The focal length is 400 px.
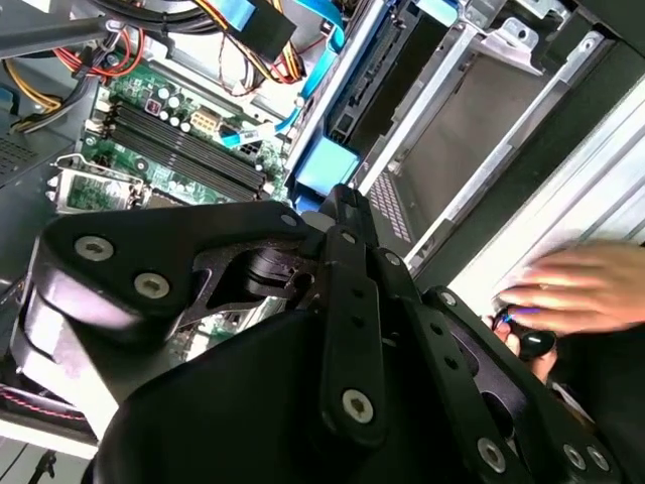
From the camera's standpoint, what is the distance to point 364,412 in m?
0.07

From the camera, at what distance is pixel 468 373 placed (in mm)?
85

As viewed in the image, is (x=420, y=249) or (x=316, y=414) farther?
(x=420, y=249)

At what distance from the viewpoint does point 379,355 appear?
78mm

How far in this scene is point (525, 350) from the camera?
41.4 centimetres

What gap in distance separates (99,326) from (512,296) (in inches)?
16.73

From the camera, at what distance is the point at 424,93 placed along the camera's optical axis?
0.18 meters

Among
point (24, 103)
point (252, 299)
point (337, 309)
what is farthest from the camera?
point (24, 103)

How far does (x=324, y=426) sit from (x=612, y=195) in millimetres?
426

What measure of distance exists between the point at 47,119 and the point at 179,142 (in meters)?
0.10

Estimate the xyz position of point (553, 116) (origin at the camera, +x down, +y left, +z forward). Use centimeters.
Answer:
(-5.2, -9.8, 16.7)

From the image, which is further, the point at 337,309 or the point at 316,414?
the point at 337,309

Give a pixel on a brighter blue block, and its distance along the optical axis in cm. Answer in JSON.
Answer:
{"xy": [328, 166], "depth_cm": 19.6}

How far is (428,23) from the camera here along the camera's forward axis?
16.6 centimetres

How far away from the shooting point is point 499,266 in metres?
0.42

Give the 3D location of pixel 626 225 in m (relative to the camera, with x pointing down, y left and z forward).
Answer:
(-0.015, -0.303, 0.391)

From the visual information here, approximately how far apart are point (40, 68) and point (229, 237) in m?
0.32

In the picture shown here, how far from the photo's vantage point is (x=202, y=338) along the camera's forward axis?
44.6 centimetres
